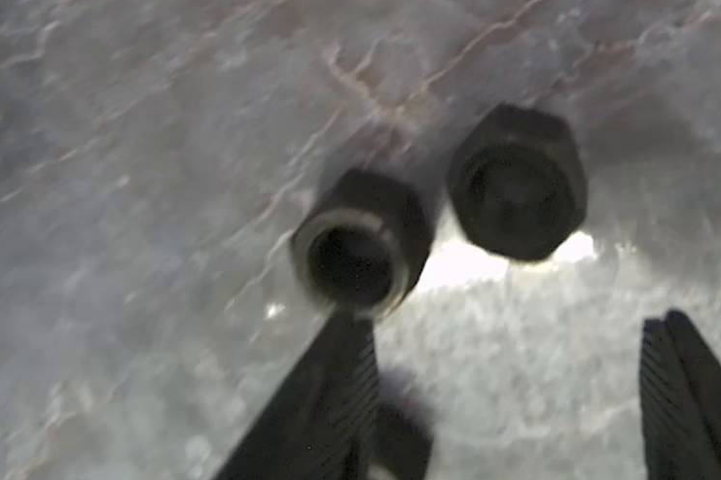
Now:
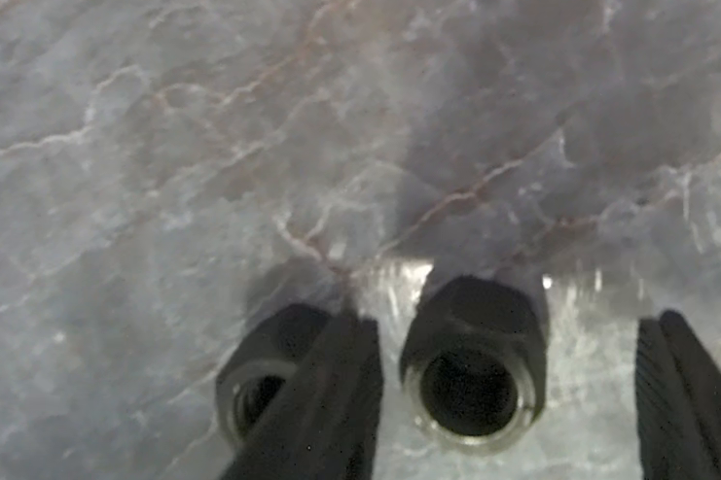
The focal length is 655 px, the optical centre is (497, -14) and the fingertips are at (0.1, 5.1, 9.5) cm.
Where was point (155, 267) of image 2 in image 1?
[212, 108]
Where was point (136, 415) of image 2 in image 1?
[195, 257]
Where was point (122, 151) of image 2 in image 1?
out of view
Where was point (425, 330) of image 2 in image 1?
[469, 157]
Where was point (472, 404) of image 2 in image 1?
[515, 226]
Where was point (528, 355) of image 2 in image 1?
[569, 182]
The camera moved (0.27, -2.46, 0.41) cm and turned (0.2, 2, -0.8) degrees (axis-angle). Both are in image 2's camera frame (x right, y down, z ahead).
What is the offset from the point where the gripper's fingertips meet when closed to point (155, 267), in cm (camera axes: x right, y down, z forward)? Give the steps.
In image 1: (212, 108)
Lens distortion: small
Without the rotation = (212, 108) rotated by (-0.2, -2, 0.8) degrees = (182, 108)
Shift in y = 108 - 267 = -159 px
Pixels from centre = 108 - (-14) = 122 px
Depth = (focal length * move down - pixels from centre * move ahead) / shift = (655 * (-2.46) - 122 * 0.41) / (-159) = (-1611.3 - 50.02) / (-159) = -1661.32 / (-159) = 10.4 cm
Right of the camera ≈ -5.5 cm
Down from the camera ≈ 4.2 cm
Offset = (right, down, depth) - fingertips = (-5.5, 4.2, 10.4) - (0.1, 5.1, 9.5) = (-5.6, -0.9, 0.9) cm
Between the fingers? no
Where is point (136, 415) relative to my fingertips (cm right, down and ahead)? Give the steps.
In image 1: (195, 257)
Lens distortion: small
Without the rotation = (195, 257) rotated by (-0.2, -2, 0.8) degrees = (162, 260)
Shift in y = 260 - 415 = -155 px
Pixels from centre = 260 - (-14) = 274 px
Depth = (focal length * move down - pixels from centre * move ahead) / shift = (655 * (-2.46) - 274 * 0.41) / (-155) = (-1611.3 - 112.34) / (-155) = -1723.64 / (-155) = 11.1 cm
Right of the camera ≈ -6.1 cm
Down from the camera ≈ 6.8 cm
Offset = (right, down, depth) - fingertips = (-6.1, 6.8, 11.1) - (0.1, 5.1, 9.5) = (-6.2, 1.7, 1.6) cm
Between the fingers? no
